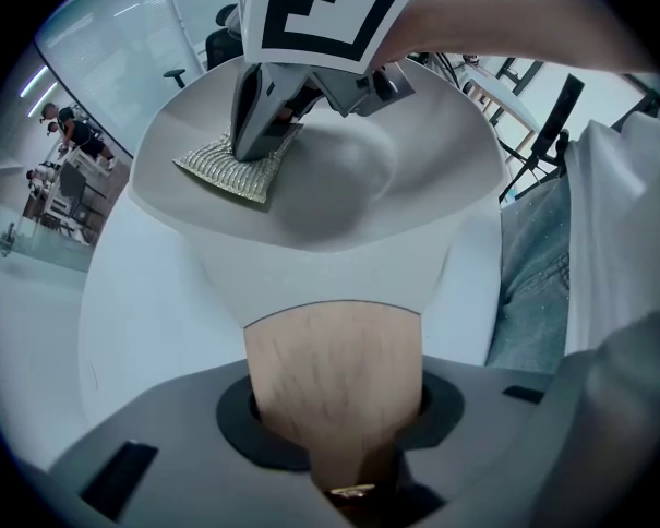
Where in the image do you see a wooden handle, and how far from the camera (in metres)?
(333,359), 0.052 metres

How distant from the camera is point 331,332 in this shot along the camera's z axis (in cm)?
5.4

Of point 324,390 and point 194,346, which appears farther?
point 194,346

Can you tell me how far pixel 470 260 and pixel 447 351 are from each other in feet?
0.351

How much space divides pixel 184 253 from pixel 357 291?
0.634 ft

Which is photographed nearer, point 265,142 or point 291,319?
point 291,319

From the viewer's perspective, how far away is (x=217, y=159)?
0.392 feet

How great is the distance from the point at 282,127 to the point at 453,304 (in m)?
0.236

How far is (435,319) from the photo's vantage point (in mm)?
145

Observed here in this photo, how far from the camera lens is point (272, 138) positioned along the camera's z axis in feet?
0.384

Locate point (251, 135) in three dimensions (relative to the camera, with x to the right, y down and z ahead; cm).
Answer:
(-6.5, -10.4, 10.8)

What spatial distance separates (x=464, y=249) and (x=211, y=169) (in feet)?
0.876

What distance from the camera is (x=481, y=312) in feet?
0.478

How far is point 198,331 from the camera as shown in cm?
13.6

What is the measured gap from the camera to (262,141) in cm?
11.6

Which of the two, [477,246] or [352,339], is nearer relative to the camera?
[352,339]

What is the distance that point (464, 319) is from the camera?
0.145m

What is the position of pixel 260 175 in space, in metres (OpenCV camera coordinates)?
(-0.066, -0.083, 0.138)
